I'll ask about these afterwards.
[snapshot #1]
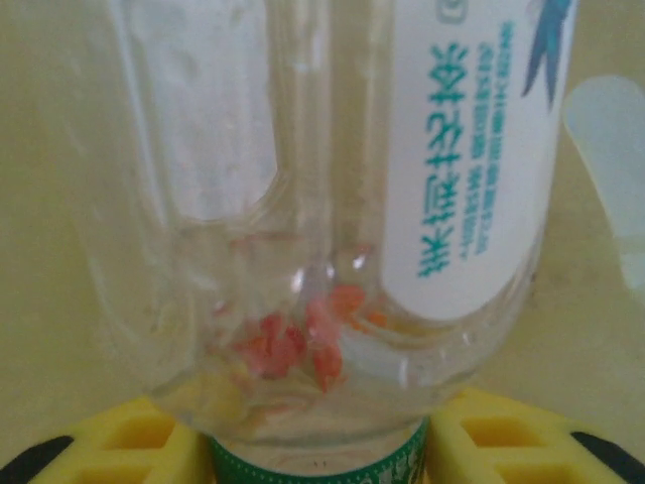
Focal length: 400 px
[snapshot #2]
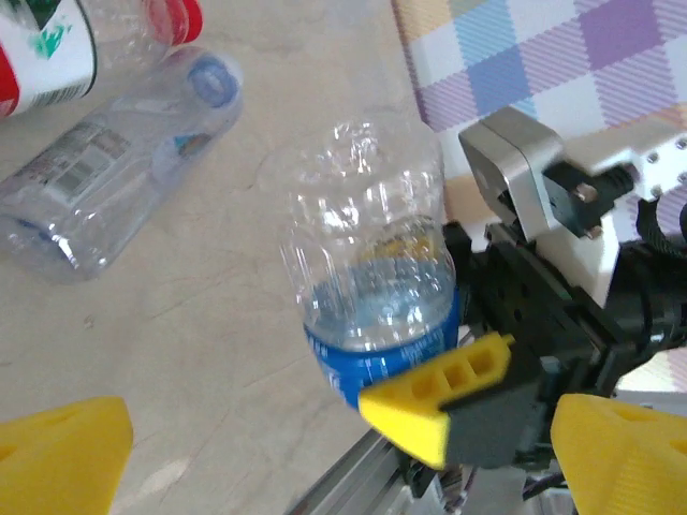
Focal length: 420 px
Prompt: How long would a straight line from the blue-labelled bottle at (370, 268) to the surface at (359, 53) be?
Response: My estimate is 0.488 meters.

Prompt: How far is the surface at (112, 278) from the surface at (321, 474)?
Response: Just about 0.220 meters.

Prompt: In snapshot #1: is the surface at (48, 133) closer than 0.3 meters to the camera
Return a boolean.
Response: true

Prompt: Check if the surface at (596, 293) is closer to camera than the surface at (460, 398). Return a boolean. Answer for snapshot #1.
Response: false

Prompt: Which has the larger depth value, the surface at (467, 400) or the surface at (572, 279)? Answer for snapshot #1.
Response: The surface at (572, 279) is the farther one.

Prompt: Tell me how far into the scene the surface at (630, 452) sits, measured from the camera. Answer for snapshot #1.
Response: Roughly 0.145 meters.

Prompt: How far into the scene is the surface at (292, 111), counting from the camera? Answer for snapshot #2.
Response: 0.404 meters.

